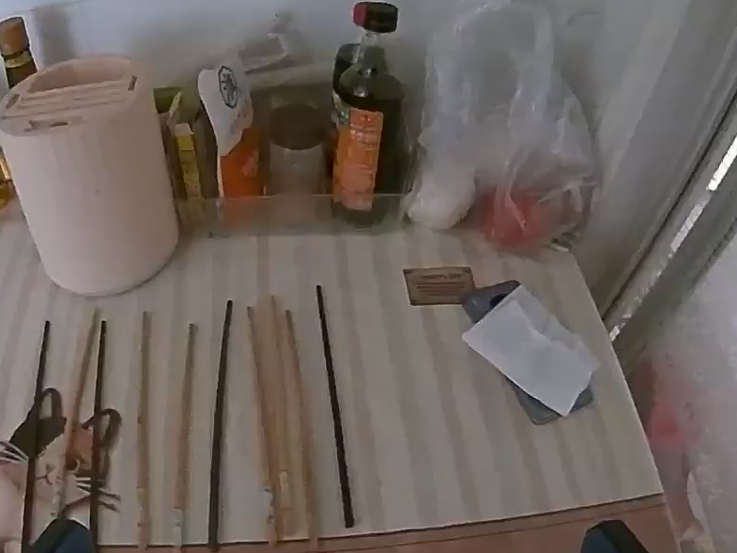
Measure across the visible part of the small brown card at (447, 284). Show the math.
Physical span ≈ 7.1 cm
Opposite edges: (406, 287), (474, 283)
Span in pixels = √((474 − 406)² + (287 − 283)²) = 68 px
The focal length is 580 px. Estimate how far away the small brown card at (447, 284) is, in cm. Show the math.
Depth = focal length × physical span / span in pixels = 580 × 7.1 / 68 = 60.6 cm
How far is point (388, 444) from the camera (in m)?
0.478
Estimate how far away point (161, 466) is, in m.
0.449
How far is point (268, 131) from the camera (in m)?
0.527
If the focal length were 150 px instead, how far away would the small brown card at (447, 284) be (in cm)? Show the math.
Depth = focal length × physical span / span in pixels = 150 × 7.1 / 68 = 15.7 cm
